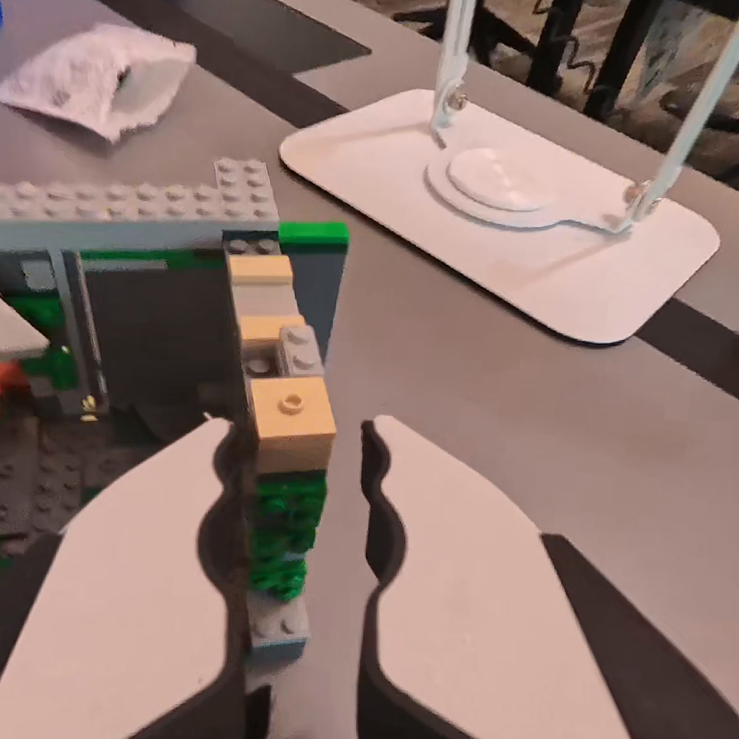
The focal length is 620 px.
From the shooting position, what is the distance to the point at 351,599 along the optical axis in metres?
0.189

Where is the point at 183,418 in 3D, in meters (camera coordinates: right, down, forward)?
(-0.069, 0.020, 0.216)

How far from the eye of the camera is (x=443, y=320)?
0.992 feet

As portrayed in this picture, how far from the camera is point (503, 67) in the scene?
100.97 inches

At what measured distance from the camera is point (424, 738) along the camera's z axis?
63 mm

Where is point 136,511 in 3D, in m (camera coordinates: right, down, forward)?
(-0.038, 0.023, 0.092)

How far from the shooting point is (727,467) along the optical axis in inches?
10.53

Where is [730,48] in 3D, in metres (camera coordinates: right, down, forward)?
(0.146, -0.127, 0.303)

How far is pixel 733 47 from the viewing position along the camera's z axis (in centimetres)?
30.1

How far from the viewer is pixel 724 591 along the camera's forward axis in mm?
222

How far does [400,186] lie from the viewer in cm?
37.6

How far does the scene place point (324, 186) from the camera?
36.1cm
